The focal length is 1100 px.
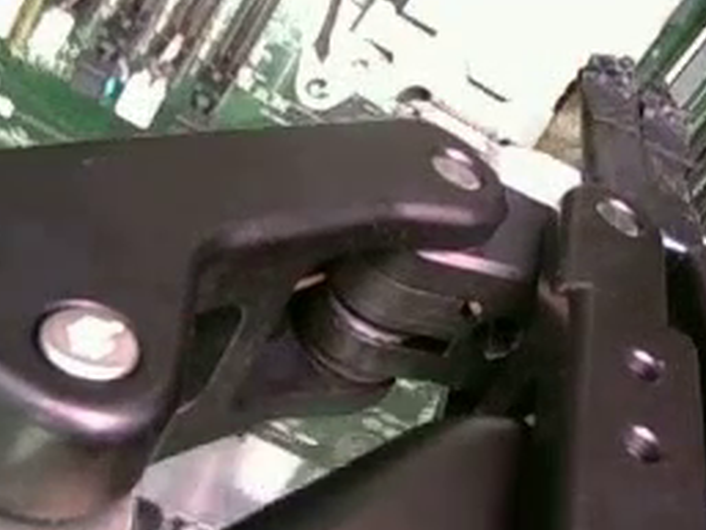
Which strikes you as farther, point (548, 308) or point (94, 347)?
point (548, 308)

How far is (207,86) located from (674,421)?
16.4 cm

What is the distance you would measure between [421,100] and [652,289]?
129 mm

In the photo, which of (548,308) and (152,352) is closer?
(152,352)

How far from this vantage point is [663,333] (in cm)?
9.7

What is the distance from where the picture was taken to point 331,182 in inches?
4.00

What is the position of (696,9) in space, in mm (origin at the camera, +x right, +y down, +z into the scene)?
(68, -51, 207)

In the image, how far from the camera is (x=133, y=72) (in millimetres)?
222

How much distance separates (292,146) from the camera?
0.10 metres

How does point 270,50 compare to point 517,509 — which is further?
point 270,50

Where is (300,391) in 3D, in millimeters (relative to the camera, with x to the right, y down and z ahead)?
(-5, 12, 108)

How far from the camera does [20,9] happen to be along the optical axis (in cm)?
23.4

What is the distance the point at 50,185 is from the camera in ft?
0.28

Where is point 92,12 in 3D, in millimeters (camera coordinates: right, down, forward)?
(-51, -50, 222)

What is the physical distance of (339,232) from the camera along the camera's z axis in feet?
0.32

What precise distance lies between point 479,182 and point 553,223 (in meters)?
0.01

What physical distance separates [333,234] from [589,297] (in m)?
0.02

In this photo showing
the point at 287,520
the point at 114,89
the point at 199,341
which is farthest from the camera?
the point at 114,89

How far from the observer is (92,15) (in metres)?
0.22

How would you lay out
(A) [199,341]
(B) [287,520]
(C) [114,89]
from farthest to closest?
1. (C) [114,89]
2. (A) [199,341]
3. (B) [287,520]

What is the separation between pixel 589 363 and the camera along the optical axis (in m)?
0.09
